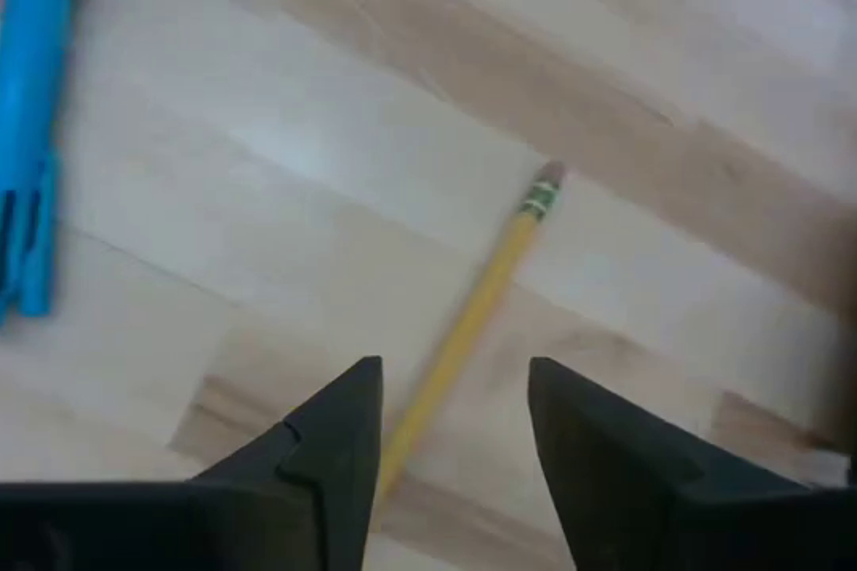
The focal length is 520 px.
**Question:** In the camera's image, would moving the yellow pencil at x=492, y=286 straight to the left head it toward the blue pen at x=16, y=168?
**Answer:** Yes.

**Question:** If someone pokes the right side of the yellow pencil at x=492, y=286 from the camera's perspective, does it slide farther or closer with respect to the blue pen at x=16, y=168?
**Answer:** Closer.

